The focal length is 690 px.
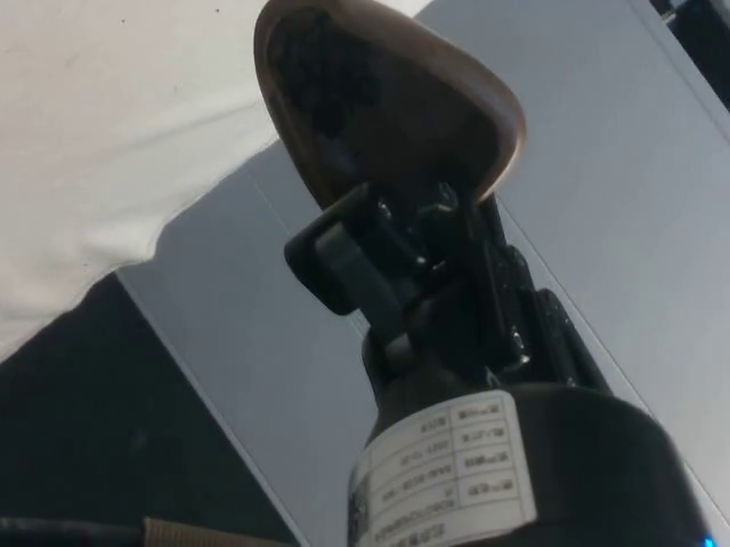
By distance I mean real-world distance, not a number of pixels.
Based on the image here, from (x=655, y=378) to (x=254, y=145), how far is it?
2.132 ft

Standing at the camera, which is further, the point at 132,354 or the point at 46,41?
the point at 132,354

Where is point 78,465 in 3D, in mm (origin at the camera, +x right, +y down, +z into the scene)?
(-482, 300, 1167)

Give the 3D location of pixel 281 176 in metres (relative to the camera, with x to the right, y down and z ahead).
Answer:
(-0.120, -0.154, 0.970)

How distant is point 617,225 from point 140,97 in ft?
2.174

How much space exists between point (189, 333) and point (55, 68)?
2.219 ft

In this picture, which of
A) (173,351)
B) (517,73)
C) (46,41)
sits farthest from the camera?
(173,351)

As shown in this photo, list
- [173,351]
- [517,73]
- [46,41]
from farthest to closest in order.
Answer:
1. [173,351]
2. [517,73]
3. [46,41]

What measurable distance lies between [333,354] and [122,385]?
1.150ft

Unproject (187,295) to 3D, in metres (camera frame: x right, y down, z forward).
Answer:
(-0.270, 0.015, 1.044)

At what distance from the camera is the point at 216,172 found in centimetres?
78.8

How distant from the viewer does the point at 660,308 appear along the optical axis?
969 mm

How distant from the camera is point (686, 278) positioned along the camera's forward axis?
951 mm

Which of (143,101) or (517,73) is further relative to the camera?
(517,73)

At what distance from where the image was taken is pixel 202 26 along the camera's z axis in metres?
0.495

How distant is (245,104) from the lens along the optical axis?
670mm

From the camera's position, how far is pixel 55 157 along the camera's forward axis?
52.1cm

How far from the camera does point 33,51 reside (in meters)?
0.397

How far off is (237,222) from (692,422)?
71.6 cm

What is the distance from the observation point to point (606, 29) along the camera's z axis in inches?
34.18

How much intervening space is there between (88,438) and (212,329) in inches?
11.86

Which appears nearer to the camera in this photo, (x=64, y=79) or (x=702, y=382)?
(x=64, y=79)

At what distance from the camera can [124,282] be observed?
1057mm
